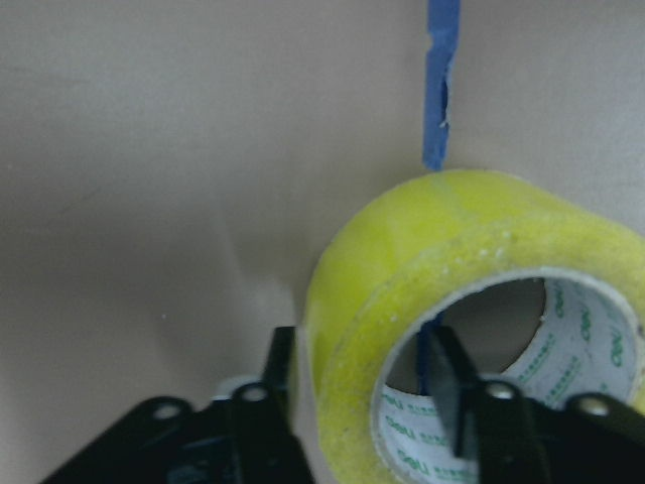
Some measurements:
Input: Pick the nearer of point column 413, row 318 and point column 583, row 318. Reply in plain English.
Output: Pretty sure it's point column 413, row 318.
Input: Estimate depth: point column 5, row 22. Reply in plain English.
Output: About 12.9 cm from the camera.
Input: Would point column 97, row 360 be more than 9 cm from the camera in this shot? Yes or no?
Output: Yes
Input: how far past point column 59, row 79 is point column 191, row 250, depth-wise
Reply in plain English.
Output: It's 2.4 cm deeper.
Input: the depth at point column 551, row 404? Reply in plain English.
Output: About 17.0 cm.
